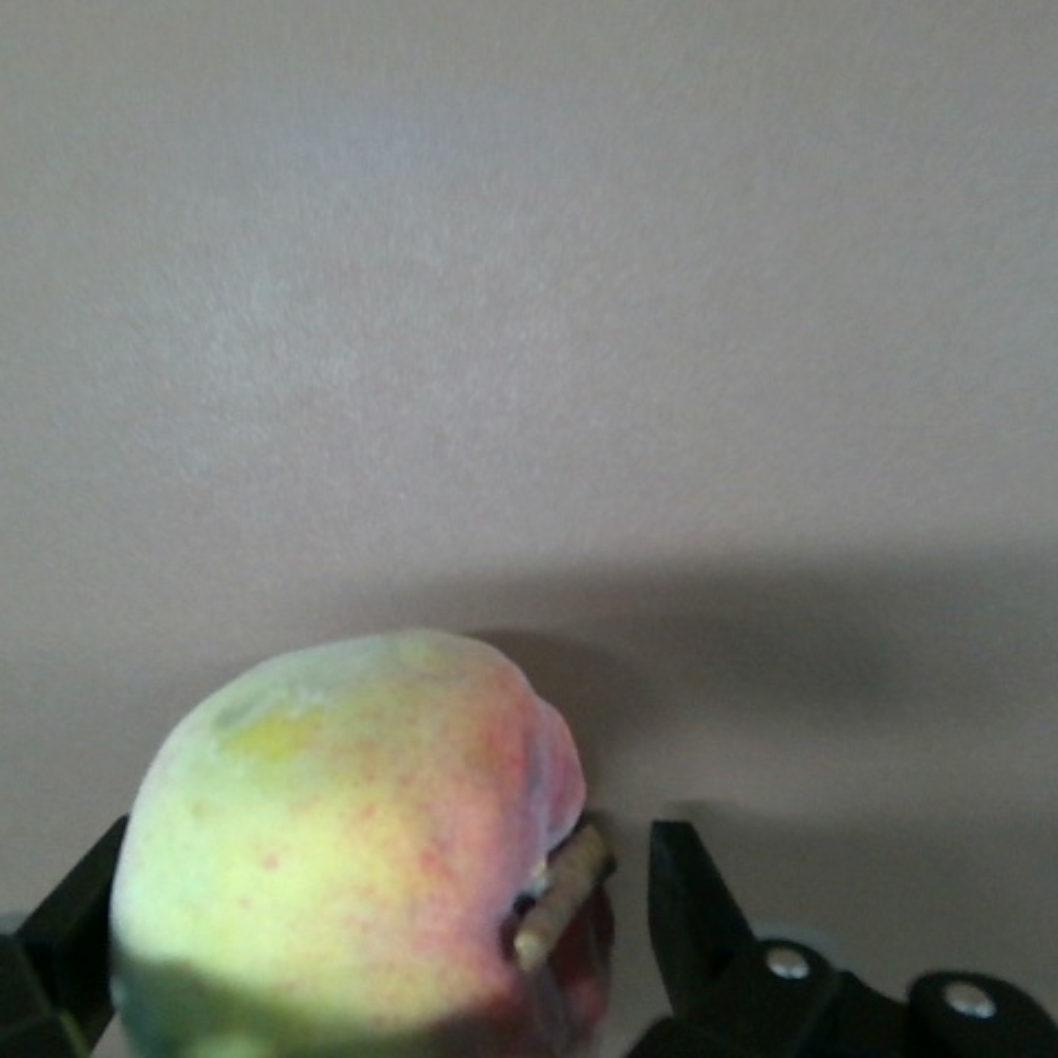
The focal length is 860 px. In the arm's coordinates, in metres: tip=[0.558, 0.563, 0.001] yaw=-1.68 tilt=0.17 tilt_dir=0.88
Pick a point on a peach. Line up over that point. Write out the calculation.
Peach: pixel (349, 816)
Spot straight below the gripper: (414, 842)
Error right in the picture ≈ 0.005 m, ignoring height (the point only appears left of the landing spot because of the viewpoint)
Error up in the picture ≈ 0.027 m
Picture right, in the arm's axes = (cos(yaw), sin(yaw)) = (cos(-1.68), sin(-1.68)) = (-0.109, -0.994)
Picture up, in the arm's axes = (-sin(yaw), cos(yaw)) = (0.994, -0.109)
Move = error right * picture right + error up * picture up = 0.005 * (-0.109, -0.994) + 0.027 * (0.994, -0.109) = (0.026, -0.008) m
Goal = tip + move = (0.558, 0.563) + (0.026, -0.008) = (0.584, 0.555) m
Distance to move = sqrt(0.026^2 + (-0.008)^2) = 0.027 m
Lined up to begin with (within 0.02 m)? 0.027 >= 0.02, so no
